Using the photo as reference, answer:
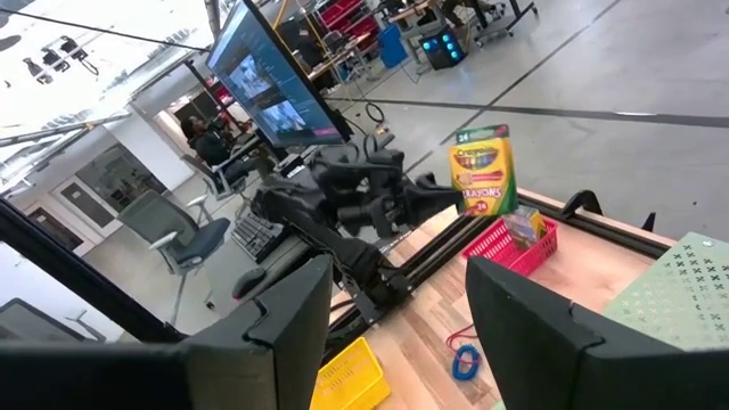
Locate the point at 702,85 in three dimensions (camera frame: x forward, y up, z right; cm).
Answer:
(210.5, 69.8, 193.4)

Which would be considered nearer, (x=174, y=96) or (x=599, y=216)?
(x=599, y=216)

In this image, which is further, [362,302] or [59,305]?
[59,305]

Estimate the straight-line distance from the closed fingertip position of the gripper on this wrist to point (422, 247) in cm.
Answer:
78.2

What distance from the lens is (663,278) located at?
399 millimetres

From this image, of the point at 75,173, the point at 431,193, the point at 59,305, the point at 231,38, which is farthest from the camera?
the point at 75,173

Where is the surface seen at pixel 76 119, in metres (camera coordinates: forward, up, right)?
(4.216, 1.020, -3.310)

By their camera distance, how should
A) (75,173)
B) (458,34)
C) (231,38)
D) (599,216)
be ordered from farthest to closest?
(458,34) > (75,173) > (231,38) > (599,216)

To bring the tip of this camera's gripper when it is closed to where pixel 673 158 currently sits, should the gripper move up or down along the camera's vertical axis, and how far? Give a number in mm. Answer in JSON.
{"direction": "up", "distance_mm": 264}

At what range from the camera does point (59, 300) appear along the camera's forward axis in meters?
3.111

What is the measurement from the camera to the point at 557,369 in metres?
0.064

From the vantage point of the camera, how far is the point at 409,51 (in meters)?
5.676

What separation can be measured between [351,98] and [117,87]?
10.268 feet

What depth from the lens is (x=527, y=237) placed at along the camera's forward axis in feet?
2.208

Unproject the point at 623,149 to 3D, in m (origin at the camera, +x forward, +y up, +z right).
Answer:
(2.085, 0.329, 1.470)

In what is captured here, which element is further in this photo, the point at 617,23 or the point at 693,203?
the point at 617,23

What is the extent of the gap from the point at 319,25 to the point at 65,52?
9.864 feet

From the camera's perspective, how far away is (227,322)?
0.067 meters

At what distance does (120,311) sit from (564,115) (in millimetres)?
2905

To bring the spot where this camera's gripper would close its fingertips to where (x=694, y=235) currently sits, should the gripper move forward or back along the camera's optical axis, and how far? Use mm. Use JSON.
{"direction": "forward", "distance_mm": 303}

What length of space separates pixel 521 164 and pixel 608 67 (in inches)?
45.51

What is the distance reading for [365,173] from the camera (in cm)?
54.5

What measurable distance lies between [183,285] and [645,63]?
4.462 meters

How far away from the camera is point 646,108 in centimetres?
223.0

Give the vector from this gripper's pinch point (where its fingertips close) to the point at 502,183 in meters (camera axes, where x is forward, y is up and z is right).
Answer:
(0.363, 0.049, 0.166)

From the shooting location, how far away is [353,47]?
543.5 cm

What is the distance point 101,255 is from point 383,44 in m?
5.193
